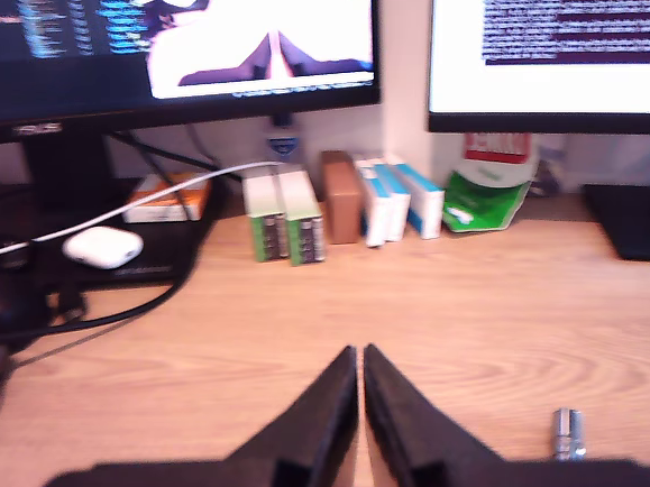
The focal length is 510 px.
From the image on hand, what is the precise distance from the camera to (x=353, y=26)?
506 millimetres

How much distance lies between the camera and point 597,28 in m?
0.42

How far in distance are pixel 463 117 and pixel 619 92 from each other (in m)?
0.13

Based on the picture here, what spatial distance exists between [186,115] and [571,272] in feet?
1.25

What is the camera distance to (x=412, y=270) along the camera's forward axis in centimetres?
46.2

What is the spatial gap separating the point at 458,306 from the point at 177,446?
0.758ft

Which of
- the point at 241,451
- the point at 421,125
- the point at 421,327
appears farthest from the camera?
the point at 421,125

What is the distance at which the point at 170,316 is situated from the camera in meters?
0.41

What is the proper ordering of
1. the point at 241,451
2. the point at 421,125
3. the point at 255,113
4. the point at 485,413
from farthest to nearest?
the point at 421,125
the point at 255,113
the point at 485,413
the point at 241,451

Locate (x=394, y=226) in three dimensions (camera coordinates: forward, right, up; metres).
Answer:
(0.508, 0.070, 0.018)

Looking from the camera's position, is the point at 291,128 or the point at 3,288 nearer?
the point at 3,288

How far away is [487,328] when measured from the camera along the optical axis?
378 millimetres

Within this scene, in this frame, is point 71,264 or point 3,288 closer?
point 3,288

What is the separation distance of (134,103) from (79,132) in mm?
53

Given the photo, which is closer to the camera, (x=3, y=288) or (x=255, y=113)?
(x=3, y=288)

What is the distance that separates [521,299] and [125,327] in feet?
1.04

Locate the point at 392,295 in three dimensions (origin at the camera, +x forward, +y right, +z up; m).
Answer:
(0.426, 0.057, -0.044)

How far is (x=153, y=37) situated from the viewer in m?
0.45

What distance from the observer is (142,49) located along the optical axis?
0.45 m

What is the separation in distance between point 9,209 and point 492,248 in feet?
1.67

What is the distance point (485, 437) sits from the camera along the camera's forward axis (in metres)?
0.29

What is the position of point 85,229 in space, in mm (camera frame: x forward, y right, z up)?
(511, -233, 14)

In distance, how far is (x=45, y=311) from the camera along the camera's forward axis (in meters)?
0.40
